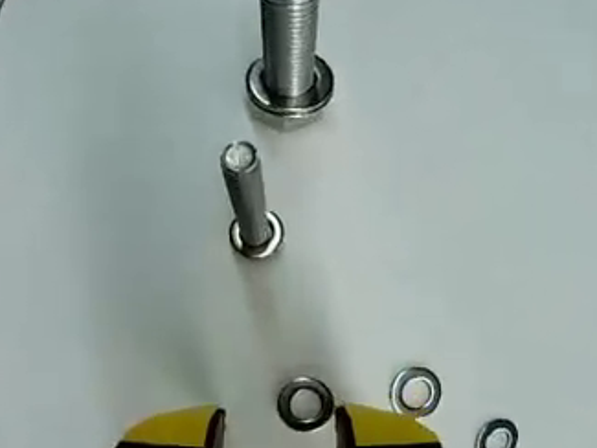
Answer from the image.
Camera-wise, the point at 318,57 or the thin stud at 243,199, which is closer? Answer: The thin stud at 243,199
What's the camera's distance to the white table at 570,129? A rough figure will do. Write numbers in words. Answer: Eighteen centimetres
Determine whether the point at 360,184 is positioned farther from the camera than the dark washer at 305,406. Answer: Yep
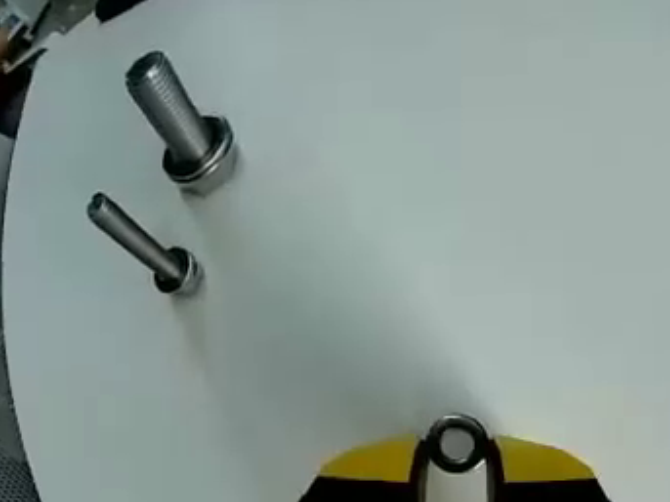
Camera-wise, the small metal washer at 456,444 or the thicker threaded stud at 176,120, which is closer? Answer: The small metal washer
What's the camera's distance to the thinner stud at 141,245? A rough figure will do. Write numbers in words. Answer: Thirteen centimetres
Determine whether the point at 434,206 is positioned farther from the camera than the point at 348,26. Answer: Nope
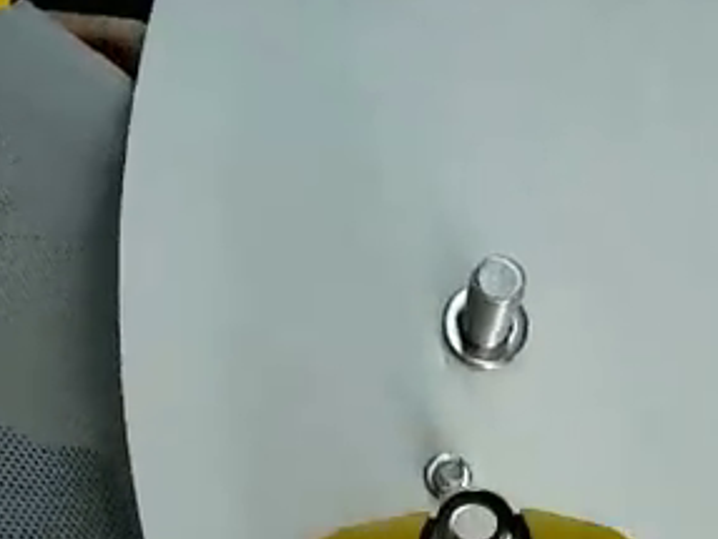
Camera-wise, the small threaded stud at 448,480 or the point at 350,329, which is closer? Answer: The small threaded stud at 448,480
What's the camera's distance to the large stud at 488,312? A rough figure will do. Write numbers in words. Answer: Eighteen centimetres
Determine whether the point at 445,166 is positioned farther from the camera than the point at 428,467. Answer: Yep
